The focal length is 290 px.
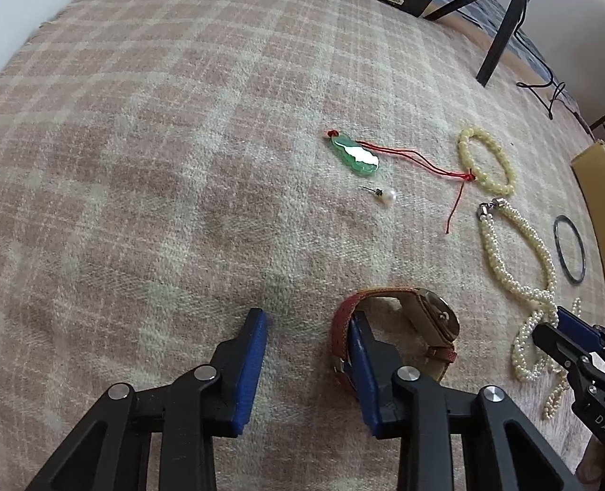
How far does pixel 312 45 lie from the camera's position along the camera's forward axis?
0.183m

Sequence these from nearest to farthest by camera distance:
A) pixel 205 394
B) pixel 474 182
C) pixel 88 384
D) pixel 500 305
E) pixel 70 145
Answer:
1. pixel 205 394
2. pixel 88 384
3. pixel 70 145
4. pixel 500 305
5. pixel 474 182

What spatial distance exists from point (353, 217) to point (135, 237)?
0.340ft

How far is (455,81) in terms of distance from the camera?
0.733 ft

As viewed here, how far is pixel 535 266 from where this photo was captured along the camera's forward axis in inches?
6.79

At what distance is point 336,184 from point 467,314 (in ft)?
0.340

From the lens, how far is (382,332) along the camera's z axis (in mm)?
129

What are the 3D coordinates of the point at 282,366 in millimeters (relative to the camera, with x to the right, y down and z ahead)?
(-8, 51, 114)

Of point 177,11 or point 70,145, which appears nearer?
point 70,145

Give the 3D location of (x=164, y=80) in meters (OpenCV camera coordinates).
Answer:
(-0.083, -0.100, 0.141)

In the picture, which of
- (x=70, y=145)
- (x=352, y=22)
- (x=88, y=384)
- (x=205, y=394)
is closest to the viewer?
(x=205, y=394)

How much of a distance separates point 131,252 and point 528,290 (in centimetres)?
24.2

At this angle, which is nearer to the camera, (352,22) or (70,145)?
(70,145)

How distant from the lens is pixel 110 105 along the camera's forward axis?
127 mm

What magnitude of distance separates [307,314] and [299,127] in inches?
3.91

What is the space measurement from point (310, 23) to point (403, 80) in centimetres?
9.4

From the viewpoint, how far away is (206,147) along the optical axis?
0.134 meters

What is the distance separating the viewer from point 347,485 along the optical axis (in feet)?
0.339

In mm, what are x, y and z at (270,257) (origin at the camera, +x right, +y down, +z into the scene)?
(-14, 5, 127)

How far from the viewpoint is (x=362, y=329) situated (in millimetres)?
101

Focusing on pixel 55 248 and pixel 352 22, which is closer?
pixel 55 248

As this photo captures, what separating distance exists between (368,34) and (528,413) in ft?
1.116

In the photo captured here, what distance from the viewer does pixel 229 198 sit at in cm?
13.0
